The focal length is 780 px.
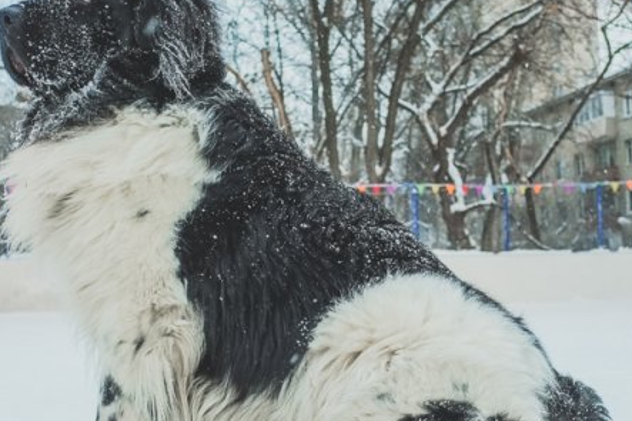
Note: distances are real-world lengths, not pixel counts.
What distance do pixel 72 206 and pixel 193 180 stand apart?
404mm

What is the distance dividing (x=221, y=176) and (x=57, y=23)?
33.1 inches

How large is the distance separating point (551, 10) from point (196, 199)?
14.2m

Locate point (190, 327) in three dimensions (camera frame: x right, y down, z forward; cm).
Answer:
(-35, 33, 217)

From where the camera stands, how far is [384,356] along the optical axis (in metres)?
1.97

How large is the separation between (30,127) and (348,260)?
1267 mm

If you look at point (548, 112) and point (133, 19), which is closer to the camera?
point (133, 19)

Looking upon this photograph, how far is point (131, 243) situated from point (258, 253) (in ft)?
1.22

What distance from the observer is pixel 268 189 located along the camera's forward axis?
2.24 metres

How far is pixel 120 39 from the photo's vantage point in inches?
100

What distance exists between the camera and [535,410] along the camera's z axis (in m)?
1.89

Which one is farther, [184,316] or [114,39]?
[114,39]

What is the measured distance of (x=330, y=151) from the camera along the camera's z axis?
15.0 m

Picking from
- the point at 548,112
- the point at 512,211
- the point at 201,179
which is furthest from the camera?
the point at 548,112

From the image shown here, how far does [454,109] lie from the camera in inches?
931

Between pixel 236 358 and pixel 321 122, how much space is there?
19984 mm

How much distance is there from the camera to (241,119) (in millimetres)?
2402

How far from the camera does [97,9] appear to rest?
8.48 ft

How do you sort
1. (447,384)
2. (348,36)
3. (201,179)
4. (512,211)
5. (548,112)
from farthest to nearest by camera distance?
1. (548,112)
2. (512,211)
3. (348,36)
4. (201,179)
5. (447,384)

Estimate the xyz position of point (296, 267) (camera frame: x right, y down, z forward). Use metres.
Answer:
(-0.05, 0.16, 2.13)

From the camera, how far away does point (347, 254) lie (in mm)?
2144

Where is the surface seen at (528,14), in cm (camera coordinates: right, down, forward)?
(432, -397, 1606)

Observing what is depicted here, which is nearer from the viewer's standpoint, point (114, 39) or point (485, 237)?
point (114, 39)
